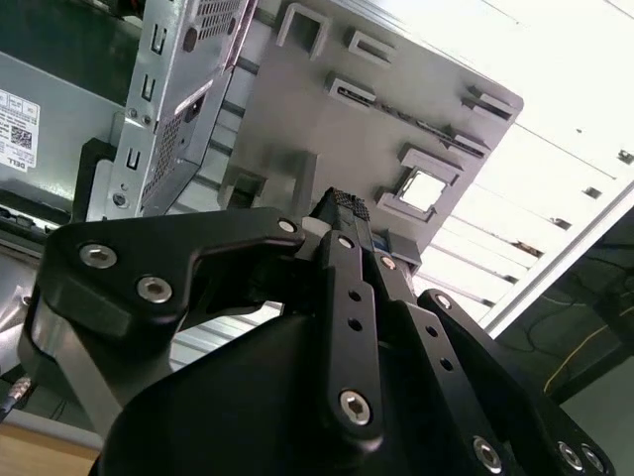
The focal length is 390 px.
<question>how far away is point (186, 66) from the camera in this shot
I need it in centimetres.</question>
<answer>19.2 cm.</answer>
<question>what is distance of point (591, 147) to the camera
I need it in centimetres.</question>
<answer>35.5 cm.</answer>
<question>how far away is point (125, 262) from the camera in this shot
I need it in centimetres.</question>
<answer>7.6 cm.</answer>
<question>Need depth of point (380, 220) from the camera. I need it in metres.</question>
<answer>0.394 m.</answer>
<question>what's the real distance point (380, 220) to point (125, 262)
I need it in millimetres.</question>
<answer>335 mm.</answer>
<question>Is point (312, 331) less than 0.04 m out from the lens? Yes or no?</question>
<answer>No.</answer>
